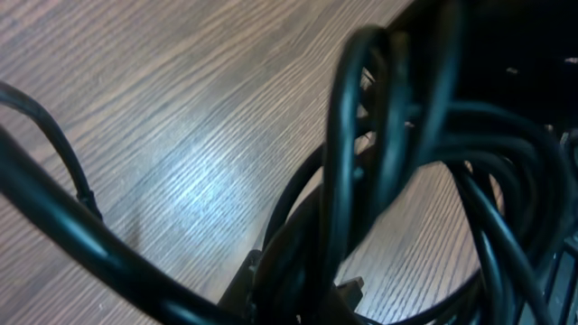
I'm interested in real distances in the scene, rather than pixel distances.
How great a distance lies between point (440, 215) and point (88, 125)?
314 mm

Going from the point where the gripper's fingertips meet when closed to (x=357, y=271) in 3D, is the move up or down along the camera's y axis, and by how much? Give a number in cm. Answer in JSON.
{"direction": "down", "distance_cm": 5.5}

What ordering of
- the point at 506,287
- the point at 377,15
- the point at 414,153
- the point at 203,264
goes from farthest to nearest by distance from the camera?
the point at 377,15
the point at 203,264
the point at 506,287
the point at 414,153

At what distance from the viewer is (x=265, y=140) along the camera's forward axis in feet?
0.852

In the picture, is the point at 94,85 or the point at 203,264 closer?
the point at 203,264

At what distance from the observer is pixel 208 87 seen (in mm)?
263

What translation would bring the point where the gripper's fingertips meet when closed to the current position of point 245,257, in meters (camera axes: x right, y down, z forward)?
(-0.033, 0.039, 0.130)

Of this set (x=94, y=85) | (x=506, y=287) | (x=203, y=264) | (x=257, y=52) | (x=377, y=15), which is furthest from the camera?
(x=377, y=15)

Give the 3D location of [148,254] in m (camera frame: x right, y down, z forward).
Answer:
(-0.103, 0.066, 0.212)

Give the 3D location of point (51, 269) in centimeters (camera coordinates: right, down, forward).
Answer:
(-16.1, 7.2, 19.6)

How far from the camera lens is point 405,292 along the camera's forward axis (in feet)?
0.804

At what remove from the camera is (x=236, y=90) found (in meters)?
0.269

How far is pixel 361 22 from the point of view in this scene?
33.0 cm

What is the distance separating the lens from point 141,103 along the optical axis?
24.5 cm

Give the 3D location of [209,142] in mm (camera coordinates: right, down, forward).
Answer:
(-68, -18, 248)

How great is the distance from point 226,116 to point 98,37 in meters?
0.132

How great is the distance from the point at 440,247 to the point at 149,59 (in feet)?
1.021

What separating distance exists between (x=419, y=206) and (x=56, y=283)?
29.1cm

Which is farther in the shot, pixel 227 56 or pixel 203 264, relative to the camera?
pixel 227 56

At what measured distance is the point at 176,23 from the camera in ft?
0.910

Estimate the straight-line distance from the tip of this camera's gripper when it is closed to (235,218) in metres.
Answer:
0.144

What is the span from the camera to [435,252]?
26.2 cm

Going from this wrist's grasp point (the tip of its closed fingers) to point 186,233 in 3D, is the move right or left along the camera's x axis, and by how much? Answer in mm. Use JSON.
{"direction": "left", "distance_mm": 77}

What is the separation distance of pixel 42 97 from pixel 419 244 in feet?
1.104

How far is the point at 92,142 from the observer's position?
22.7 centimetres

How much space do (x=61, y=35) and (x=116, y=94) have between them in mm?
72

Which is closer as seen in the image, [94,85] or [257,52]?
[94,85]
